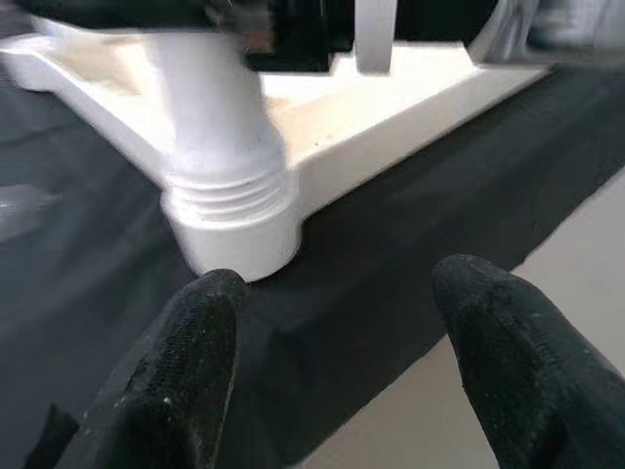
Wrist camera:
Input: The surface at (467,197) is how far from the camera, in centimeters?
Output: It's roughly 24.7 cm from the lens.
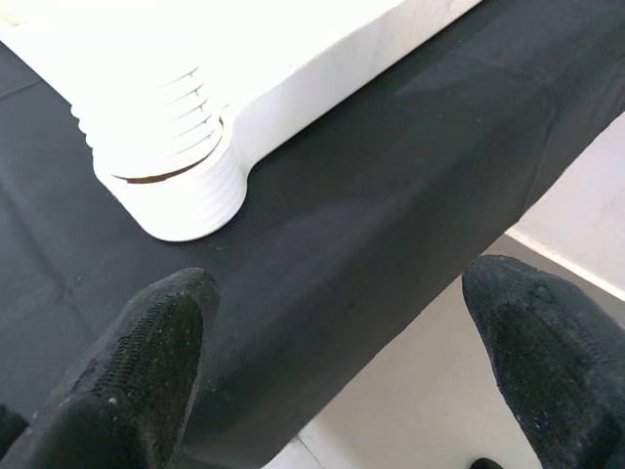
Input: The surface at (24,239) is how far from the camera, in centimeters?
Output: It's roughly 22.5 cm from the lens.
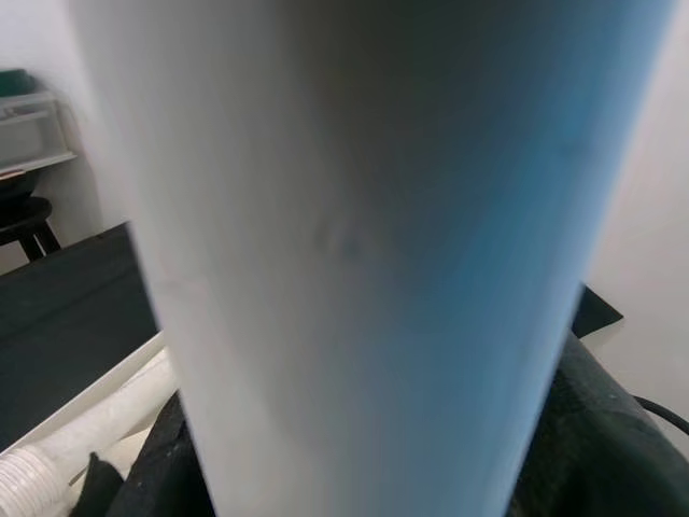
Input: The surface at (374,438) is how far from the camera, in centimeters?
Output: It's roughly 6.4 cm from the lens.
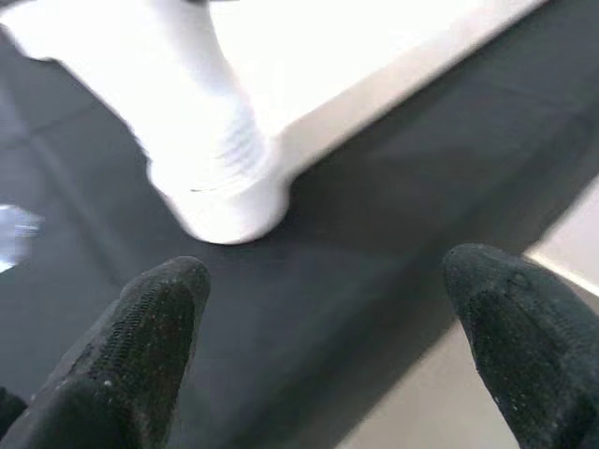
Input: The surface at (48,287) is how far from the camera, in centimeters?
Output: It's roughly 21.2 cm from the lens.
